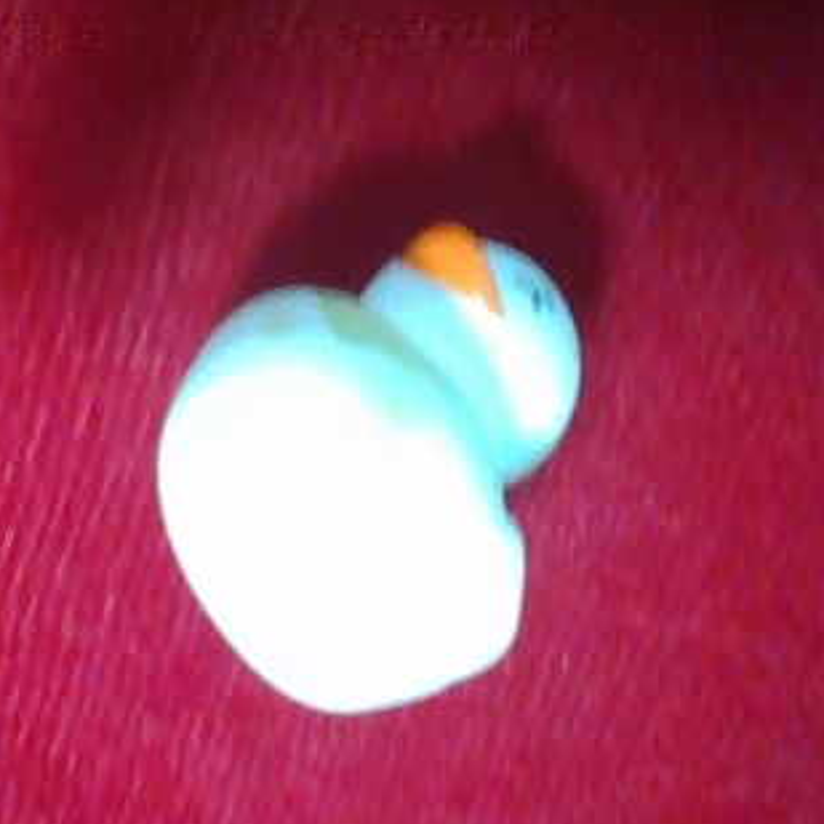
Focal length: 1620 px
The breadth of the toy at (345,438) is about 1.9 in.
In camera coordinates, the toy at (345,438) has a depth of 6.5 in.
